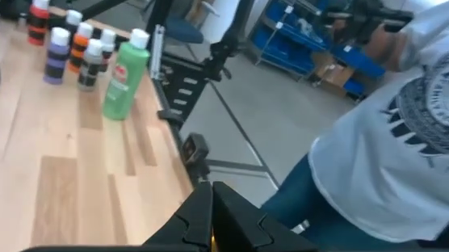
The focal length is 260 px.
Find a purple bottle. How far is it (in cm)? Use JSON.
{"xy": [58, 49], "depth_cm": 45.7}
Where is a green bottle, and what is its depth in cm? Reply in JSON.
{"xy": [134, 54], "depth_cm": 42.5}
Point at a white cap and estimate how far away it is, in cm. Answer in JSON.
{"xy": [139, 38], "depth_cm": 42.2}
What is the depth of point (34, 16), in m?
0.54
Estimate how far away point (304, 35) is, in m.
4.83
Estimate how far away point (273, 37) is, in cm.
466.2
